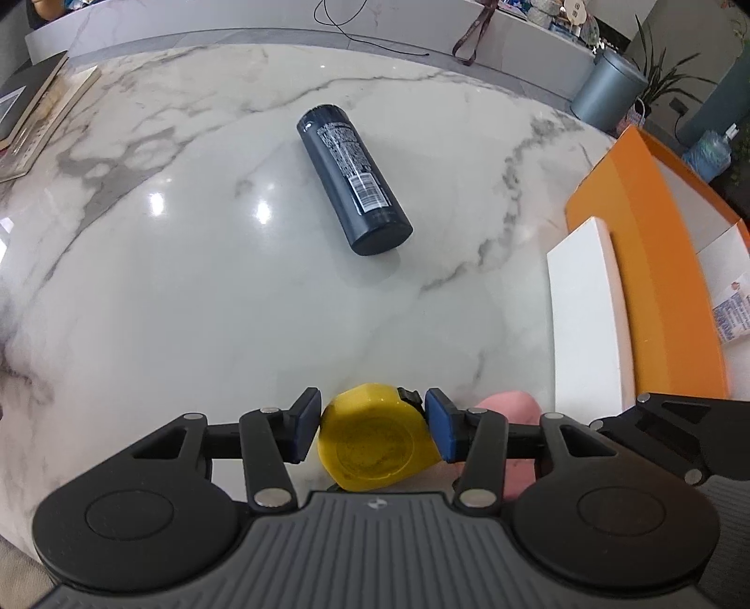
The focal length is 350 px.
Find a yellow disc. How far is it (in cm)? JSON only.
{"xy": [373, 442], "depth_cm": 13.8}
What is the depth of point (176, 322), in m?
0.18
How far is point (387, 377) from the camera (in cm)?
19.5
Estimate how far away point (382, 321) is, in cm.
20.8
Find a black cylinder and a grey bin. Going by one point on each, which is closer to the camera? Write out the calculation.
Black cylinder: at (373, 220), depth ≈ 20.1 cm
Grey bin: at (615, 81), depth ≈ 97.5 cm
Depths: 20.1 < 97.5
Closer to the camera: black cylinder
